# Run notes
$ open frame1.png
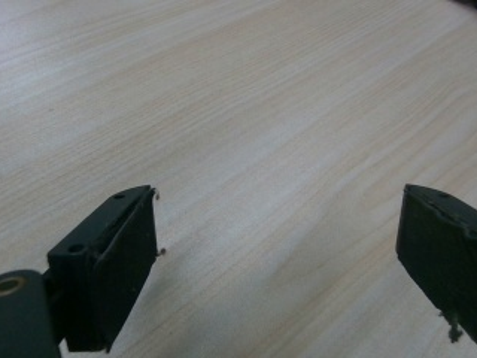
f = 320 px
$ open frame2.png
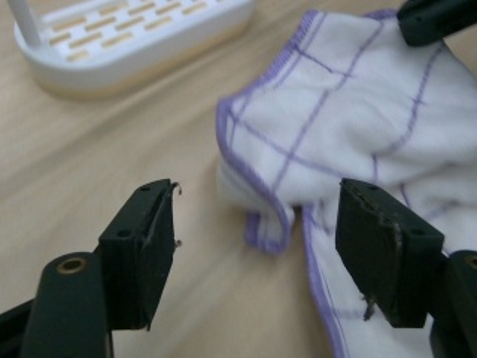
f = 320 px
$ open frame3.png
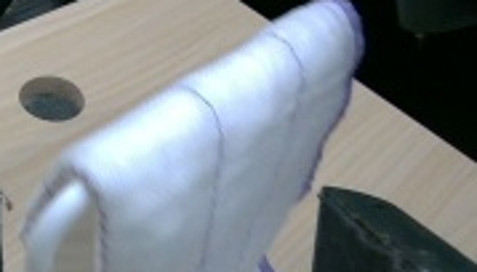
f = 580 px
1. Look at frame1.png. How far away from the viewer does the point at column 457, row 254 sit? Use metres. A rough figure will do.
0.07
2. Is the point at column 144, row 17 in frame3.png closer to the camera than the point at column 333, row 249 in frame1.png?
no
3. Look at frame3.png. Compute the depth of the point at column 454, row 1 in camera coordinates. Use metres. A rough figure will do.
0.18
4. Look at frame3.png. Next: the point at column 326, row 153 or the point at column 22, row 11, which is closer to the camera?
point at column 326, row 153
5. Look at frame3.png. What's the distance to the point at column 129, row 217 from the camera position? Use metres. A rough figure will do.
0.14
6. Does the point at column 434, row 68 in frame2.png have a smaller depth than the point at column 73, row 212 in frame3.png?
no
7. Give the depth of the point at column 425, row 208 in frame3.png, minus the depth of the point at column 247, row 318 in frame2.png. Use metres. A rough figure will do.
0.33
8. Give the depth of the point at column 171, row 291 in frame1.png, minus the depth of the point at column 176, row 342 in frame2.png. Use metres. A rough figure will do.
-0.02
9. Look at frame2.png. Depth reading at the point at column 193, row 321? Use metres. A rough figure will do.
0.14
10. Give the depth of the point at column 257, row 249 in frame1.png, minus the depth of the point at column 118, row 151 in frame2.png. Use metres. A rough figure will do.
-0.05
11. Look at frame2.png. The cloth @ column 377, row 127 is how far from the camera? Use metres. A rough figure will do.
0.16
